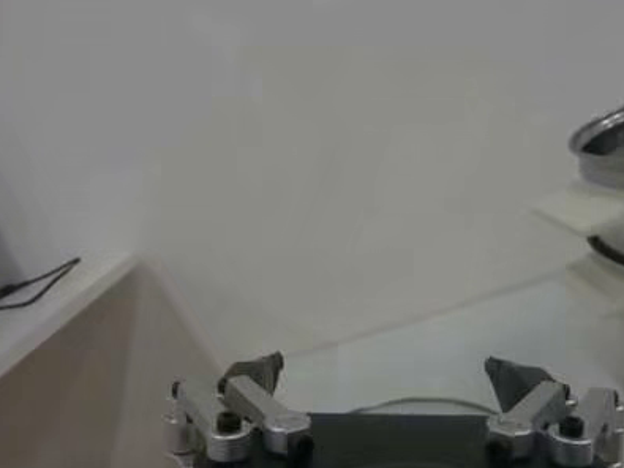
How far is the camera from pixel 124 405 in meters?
0.767

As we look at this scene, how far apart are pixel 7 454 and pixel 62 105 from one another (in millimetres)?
521

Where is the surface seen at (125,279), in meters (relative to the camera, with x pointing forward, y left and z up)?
(0.712, 0.243, -0.060)

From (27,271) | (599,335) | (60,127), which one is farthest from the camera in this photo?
(27,271)

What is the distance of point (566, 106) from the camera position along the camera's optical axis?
0.593 meters

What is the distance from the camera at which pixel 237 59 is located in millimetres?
619

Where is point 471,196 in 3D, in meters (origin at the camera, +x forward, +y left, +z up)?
(0.635, -0.201, 0.046)

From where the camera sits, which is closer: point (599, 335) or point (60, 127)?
point (599, 335)

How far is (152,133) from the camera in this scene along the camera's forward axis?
655 millimetres

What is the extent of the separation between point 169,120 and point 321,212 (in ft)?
0.700

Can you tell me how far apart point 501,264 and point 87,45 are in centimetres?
56.9

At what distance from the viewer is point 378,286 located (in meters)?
0.680

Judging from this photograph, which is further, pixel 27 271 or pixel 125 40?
pixel 27 271

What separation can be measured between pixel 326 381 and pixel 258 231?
0.674 feet

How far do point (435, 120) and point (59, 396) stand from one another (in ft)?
2.105

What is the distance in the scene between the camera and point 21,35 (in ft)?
2.090

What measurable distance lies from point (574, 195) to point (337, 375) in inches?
14.99

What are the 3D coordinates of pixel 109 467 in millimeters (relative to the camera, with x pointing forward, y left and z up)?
(798, 297, -346)

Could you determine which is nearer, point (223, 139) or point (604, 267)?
point (604, 267)

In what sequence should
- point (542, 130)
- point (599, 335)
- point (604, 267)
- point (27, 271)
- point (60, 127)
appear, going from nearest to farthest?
point (604, 267), point (599, 335), point (542, 130), point (60, 127), point (27, 271)

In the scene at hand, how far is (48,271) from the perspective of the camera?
0.716 metres

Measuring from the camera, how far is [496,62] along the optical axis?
1.931 ft

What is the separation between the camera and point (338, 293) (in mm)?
688
